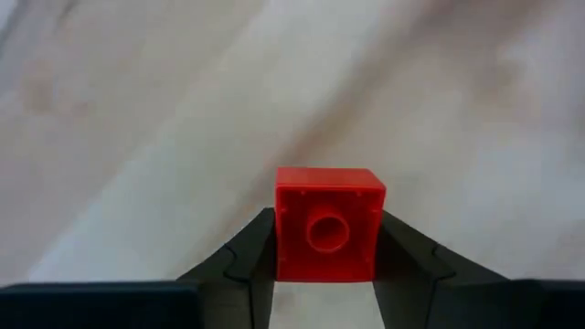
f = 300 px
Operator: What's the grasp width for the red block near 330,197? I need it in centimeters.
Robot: around 3.0 cm
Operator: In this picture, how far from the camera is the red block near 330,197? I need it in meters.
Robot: around 0.086 m
